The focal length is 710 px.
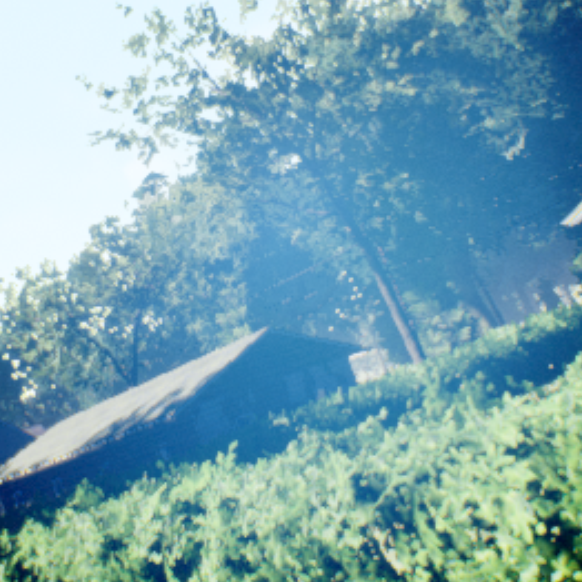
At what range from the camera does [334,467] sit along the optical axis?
21.8ft

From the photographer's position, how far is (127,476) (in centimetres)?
1958

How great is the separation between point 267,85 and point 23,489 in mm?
25943

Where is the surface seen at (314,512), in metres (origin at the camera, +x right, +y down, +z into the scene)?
(0.16, 1.90, 6.71)

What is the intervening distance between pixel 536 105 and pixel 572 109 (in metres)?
7.27

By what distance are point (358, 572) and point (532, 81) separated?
5906 cm

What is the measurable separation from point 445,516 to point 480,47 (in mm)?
62120

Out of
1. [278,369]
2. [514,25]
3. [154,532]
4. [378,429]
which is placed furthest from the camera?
[514,25]

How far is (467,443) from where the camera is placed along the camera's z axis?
586cm

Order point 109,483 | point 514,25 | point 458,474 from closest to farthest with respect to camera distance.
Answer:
point 458,474 → point 109,483 → point 514,25

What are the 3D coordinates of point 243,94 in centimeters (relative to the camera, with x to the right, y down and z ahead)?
(-258, -1034, 3592)

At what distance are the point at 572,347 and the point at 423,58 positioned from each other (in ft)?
140

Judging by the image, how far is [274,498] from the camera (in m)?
7.17

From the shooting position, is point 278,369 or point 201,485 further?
point 278,369

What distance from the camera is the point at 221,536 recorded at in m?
7.55

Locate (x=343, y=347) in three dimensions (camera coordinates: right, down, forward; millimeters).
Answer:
(2352, 2537, 36261)

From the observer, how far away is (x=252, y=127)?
38.8m

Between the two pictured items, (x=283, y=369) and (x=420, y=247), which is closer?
(x=283, y=369)

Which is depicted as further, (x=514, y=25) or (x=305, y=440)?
(x=514, y=25)

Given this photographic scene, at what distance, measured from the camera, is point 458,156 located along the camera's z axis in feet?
250

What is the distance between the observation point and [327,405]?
24.4m

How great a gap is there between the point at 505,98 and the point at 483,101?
7.16ft

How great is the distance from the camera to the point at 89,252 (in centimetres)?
5685
